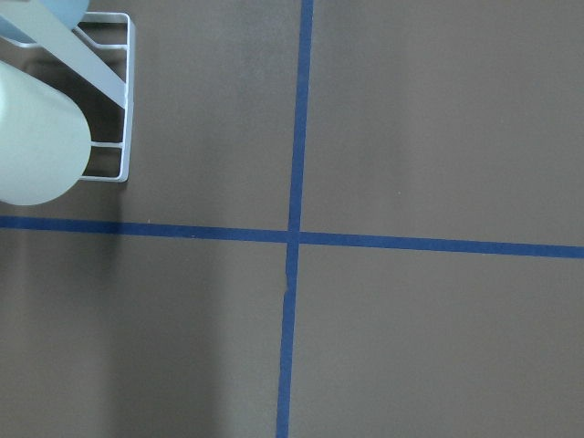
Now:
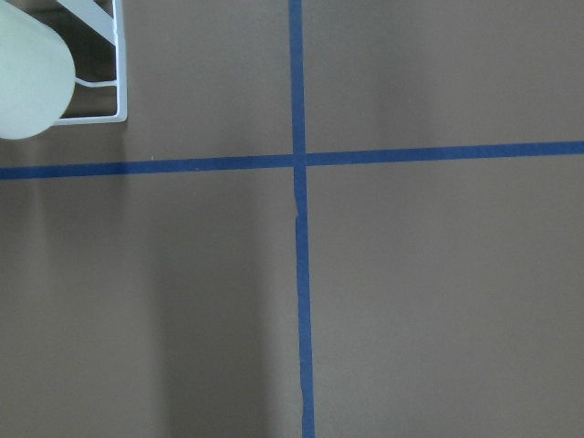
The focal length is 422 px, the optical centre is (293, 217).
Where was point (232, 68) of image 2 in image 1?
[237, 144]
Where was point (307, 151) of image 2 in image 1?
[301, 229]
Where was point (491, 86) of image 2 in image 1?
[472, 187]
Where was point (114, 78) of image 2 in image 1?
[120, 141]
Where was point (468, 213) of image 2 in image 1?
[444, 301]
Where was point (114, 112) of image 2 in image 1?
[117, 174]
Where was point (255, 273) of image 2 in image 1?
[240, 343]
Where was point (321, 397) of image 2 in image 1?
out of view
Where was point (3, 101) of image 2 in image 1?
[22, 179]
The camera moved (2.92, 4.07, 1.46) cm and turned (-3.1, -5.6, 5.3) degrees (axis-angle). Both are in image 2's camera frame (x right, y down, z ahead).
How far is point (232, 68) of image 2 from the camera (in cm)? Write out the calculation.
Same point in image 1: (237, 144)
Lens distortion: small
Corrected for the turn = (237, 144) rotated by (3.1, 5.6, -5.3) degrees = (271, 125)
Shift in y = 125 - 68 = 57 px
Pixels from centre = 125 - 217 = -92 px
Depth = (focal length · move down - pixels from centre · move ahead) / shift = (422 · 4.07 - (-92) · 1.46) / 57 = (1717.54 - (-134.32)) / 57 = 1851.86 / 57 = 32.5 cm
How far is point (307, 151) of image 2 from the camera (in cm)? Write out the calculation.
Same point in image 1: (301, 229)
Lens distortion: small
Corrected for the turn = (301, 229) rotated by (3.1, 5.6, -5.3) degrees = (342, 203)
Shift in y = 203 - 151 = 52 px
Pixels from centre = 203 - 217 = -14 px
Depth = (focal length · move down - pixels from centre · move ahead) / shift = (422 · 4.07 - (-14) · 1.46) / 52 = (1717.54 - (-20.44)) / 52 = 1737.98 / 52 = 33.4 cm
